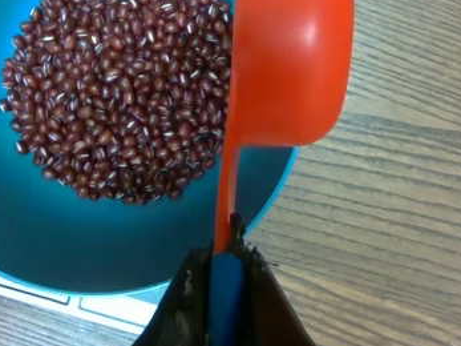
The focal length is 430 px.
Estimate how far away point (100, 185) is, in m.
0.222
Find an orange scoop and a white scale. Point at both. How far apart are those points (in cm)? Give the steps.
Orange scoop: at (291, 43), depth ≈ 10.2 cm
White scale: at (124, 313), depth ≈ 25.9 cm
Difference in the image plane ≈ 15.9 cm
Depth difference = 25.9 − 10.2 = 15.7 cm
Total distance = √(difference in the image plane² + depth difference²) = √(15.9² + 15.7²) = 22.3 cm
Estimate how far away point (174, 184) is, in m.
0.224
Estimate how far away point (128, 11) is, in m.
0.213
